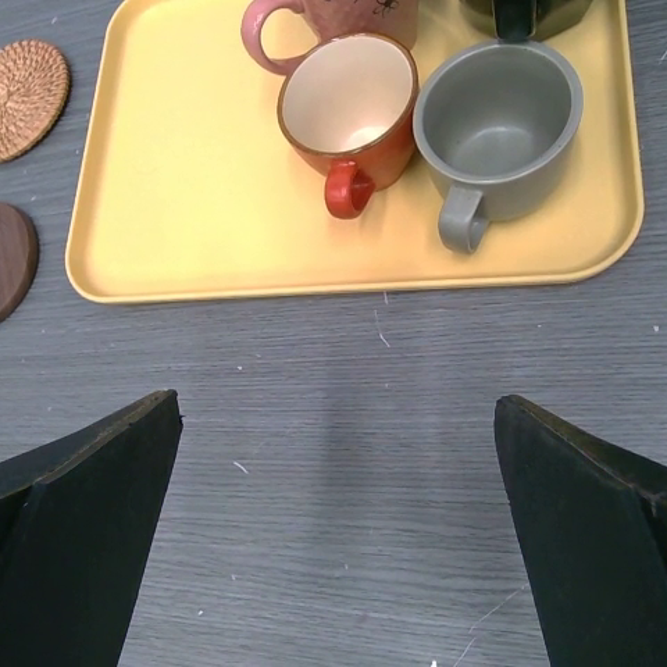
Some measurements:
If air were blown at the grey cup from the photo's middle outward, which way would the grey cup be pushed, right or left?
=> right
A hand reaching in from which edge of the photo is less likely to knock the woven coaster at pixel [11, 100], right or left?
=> right
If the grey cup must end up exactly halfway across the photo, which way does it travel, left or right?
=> left
